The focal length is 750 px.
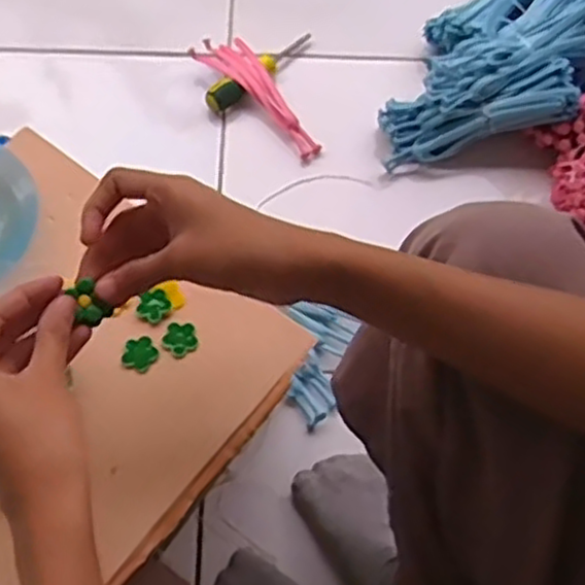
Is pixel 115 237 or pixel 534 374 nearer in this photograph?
pixel 534 374

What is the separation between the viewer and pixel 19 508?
1.095 ft

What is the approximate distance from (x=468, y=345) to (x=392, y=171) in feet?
1.59

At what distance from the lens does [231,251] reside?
376mm

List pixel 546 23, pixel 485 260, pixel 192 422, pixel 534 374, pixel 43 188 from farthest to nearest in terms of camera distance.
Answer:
pixel 546 23 → pixel 43 188 → pixel 192 422 → pixel 485 260 → pixel 534 374

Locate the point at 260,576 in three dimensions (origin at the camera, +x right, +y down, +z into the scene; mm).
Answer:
(-28, 247, 652)

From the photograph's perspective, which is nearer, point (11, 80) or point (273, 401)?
point (273, 401)

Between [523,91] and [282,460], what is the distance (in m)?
0.45

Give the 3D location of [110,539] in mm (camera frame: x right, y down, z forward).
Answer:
(-106, 144, 442)

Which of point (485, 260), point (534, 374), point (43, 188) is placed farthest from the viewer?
point (43, 188)

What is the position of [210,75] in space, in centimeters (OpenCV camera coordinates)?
(-9.4, -24.9, 86.7)

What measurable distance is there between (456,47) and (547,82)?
0.377 ft

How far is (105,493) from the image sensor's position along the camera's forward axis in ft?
1.50

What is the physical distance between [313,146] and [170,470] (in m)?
0.47

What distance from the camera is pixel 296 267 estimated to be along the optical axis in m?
0.37

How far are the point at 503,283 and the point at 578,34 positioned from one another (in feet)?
1.74

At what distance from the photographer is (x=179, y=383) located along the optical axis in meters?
0.49

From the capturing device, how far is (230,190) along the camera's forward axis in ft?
2.73

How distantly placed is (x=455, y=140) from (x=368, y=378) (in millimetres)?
341

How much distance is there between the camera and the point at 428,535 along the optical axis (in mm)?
495

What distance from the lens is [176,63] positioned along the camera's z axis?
2.844ft

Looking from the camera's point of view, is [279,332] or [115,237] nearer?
[115,237]

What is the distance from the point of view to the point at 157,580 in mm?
506
